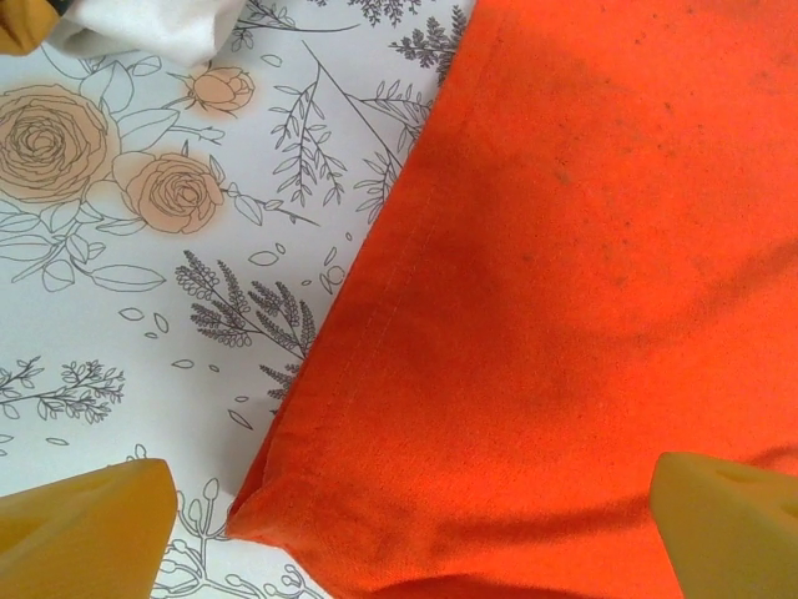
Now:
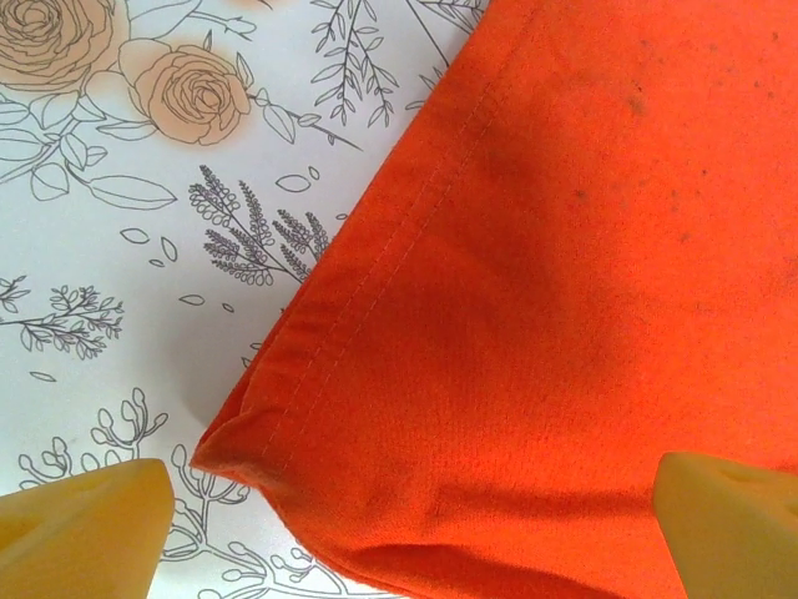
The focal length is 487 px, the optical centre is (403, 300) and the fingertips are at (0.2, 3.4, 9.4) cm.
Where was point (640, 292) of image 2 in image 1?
[588, 333]
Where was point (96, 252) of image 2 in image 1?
[99, 331]
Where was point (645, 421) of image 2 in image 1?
[608, 443]
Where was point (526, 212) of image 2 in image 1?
[481, 279]
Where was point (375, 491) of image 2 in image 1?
[384, 536]
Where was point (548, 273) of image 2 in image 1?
[506, 328]
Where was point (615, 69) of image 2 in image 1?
[540, 150]
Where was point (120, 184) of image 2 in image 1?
[117, 271]
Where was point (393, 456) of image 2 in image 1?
[396, 503]
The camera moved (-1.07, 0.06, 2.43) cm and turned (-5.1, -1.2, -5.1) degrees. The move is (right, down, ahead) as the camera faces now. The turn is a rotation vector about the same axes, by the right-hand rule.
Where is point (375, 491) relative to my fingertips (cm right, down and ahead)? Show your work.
Same point in image 1: (384, 536)
Lens distortion: small
Without the rotation = (384, 536) rotated by (5.1, 1.2, 5.1) degrees = (377, 482)
Disparity in y = 482 - 491 = -9 px, too small to triangulate
Estimated depth ≈ 12.6 cm
Right of the camera = (x - centre x) · depth / focal length = (375 - 403) · 12.6 / 487 = -0.7 cm
Down from the camera = (y - centre y) · depth / focal length = (491 - 300) · 12.6 / 487 = 4.9 cm
Offset = (right, down, depth) - fingertips = (-0.7, 4.9, 12.6) - (0.2, 3.4, 9.4) = (-0.9, 1.5, 3.2) cm
Between the fingers? no
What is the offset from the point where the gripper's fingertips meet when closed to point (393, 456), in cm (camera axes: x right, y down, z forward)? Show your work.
Same point in image 1: (396, 503)
Lens distortion: small
Without the rotation = (396, 503) rotated by (5.1, 1.2, 5.1) degrees = (391, 453)
Disparity in y = 453 - 456 = -3 px, too small to triangulate
Estimated depth ≈ 12.8 cm
Right of the camera = (x - centre x) · depth / focal length = (393 - 403) · 12.8 / 487 = -0.3 cm
Down from the camera = (y - centre y) · depth / focal length = (456 - 300) · 12.8 / 487 = 4.1 cm
Offset = (right, down, depth) - fingertips = (-0.3, 4.1, 12.8) - (0.2, 3.4, 9.4) = (-0.5, 0.7, 3.4) cm
Between the fingers? no
